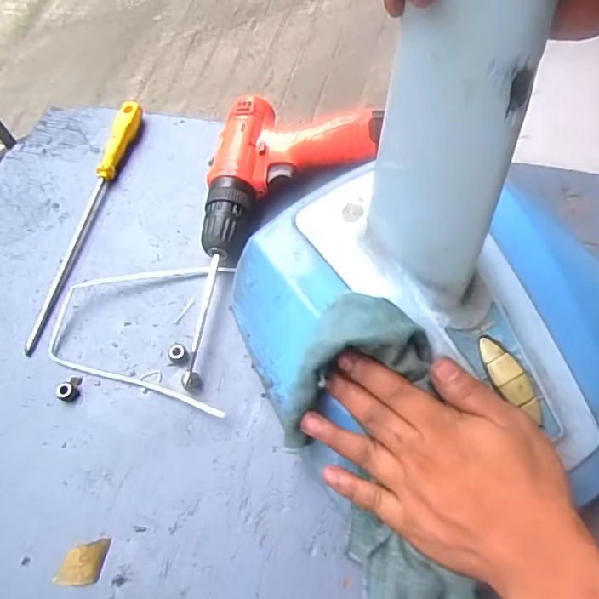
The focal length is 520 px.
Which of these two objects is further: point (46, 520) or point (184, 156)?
point (184, 156)

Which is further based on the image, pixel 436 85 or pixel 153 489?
pixel 153 489

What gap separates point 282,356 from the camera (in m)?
0.416

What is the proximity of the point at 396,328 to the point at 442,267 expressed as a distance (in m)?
0.052

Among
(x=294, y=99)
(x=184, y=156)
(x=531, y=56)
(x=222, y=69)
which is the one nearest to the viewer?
(x=531, y=56)

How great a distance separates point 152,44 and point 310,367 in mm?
2677

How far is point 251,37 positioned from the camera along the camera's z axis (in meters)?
2.244

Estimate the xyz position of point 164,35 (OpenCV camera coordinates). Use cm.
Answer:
(-66.8, -130.8, 258.4)

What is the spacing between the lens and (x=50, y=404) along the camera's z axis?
453 mm

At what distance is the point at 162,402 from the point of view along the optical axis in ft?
1.468

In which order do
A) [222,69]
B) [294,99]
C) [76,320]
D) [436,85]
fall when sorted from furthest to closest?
1. [222,69]
2. [294,99]
3. [76,320]
4. [436,85]

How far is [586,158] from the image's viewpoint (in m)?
1.329

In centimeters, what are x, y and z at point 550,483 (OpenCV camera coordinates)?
(14.5, 10.7, 30.2)

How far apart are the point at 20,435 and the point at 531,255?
0.447m

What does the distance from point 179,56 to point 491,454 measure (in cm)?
251.5

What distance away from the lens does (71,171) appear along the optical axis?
1.902ft

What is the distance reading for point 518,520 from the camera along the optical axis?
0.294m

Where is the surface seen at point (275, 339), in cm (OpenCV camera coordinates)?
(-2.0, 3.2, 42.3)

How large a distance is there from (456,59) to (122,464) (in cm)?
37.7

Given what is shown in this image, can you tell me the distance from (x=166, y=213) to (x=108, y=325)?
13.5 centimetres

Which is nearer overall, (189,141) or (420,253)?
(420,253)

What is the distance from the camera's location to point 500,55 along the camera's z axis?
215 mm

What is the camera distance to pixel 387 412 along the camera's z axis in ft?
1.159
